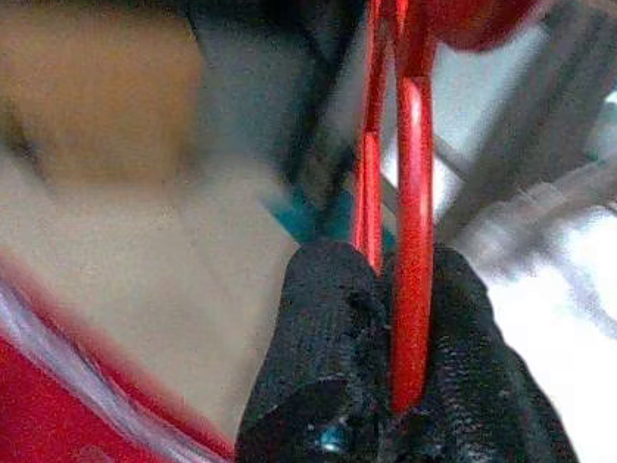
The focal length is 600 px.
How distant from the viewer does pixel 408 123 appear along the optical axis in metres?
0.066

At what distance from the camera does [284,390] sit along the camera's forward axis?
0.063m

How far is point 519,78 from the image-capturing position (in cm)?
116.9

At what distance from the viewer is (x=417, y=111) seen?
2.61 inches

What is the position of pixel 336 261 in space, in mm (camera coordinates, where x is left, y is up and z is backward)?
(-4, -4, -80)

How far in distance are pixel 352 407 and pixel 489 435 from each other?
1.3 cm

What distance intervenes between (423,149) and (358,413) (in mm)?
29

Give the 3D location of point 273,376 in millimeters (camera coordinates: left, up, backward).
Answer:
(4, -16, -66)

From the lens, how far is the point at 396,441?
6.0cm

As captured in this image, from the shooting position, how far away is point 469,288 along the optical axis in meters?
0.076

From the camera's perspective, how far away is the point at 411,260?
6.4 centimetres

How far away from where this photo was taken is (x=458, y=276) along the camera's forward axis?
0.256 ft

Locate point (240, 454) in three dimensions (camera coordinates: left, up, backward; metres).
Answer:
(0.007, -0.023, -0.062)

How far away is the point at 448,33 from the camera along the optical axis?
59 millimetres
